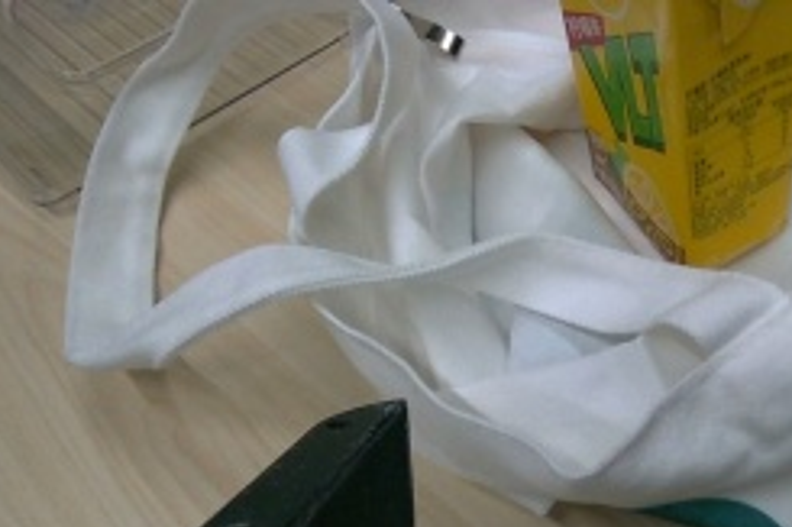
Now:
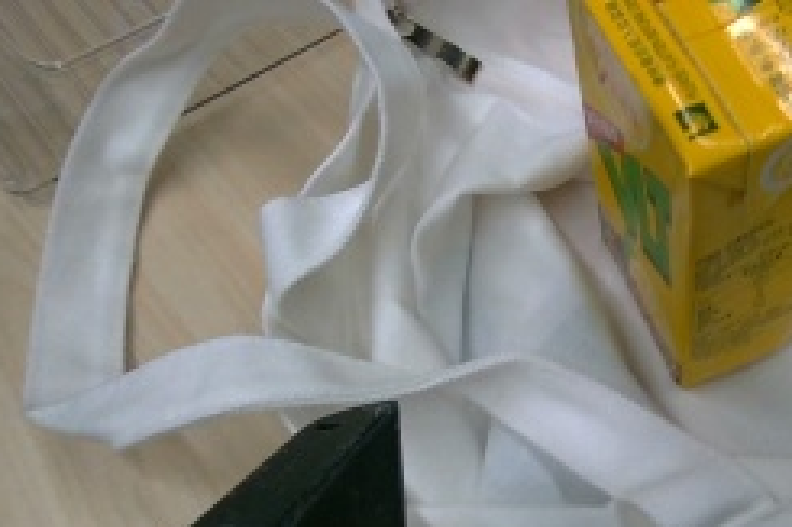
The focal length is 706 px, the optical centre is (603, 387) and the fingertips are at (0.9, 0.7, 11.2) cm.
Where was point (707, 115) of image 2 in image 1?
out of view
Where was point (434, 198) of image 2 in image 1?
[436, 132]
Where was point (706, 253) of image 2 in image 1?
[693, 85]
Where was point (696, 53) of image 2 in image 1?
out of view
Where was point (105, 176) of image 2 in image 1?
[126, 175]
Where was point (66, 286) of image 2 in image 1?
[96, 267]
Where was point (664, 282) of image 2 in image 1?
[658, 154]
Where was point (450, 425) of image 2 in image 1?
[475, 321]
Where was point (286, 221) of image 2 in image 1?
[304, 147]
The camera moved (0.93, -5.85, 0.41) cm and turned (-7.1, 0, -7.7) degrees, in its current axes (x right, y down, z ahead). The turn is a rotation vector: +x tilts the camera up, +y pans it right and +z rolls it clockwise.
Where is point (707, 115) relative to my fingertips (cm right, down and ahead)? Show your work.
In image 1: out of view, so can't triangulate
Estimated depth ~ 12.6 cm
Right of the camera = (x - centre x) * depth / focal length = (707 - 603) * 12.6 / 706 = 1.9 cm
Down from the camera = (y - centre y) * depth / focal length = (115 - 387) * 12.6 / 706 = -4.9 cm
From the fingertips = (right, down, depth) - fingertips = (1.9, -4.9, 12.6) - (0.9, 0.7, 11.2) = (1.0, -5.6, 1.4) cm
Between the fingers? no
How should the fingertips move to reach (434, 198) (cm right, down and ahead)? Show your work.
In image 1: (436, 132)
Lens distortion: small
Without the rotation = (436, 132) rotated by (7.1, 0, 7.7) degrees = (470, 6)
Shift in y = 6 - 198 = -192 px
Pixels from centre = 6 - 387 = -381 px
Depth = (focal length * move down - pixels from centre * move ahead) / shift = (706 * (-5.85) - (-381) * 0.41) / (-192) = (-4130.1 - (-156.21)) / (-192) = -3973.89 / (-192) = 20.7 cm
Right of the camera = (x - centre x) * depth / focal length = (434 - 603) * 20.7 / 706 = -5.0 cm
Down from the camera = (y - centre y) * depth / focal length = (198 - 387) * 20.7 / 706 = -5.5 cm
From the fingertips = (right, down, depth) - fingertips = (-5.0, -5.5, 20.7) - (0.9, 0.7, 11.2) = (-5.9, -6.2, 9.5) cm
Between the fingers? no
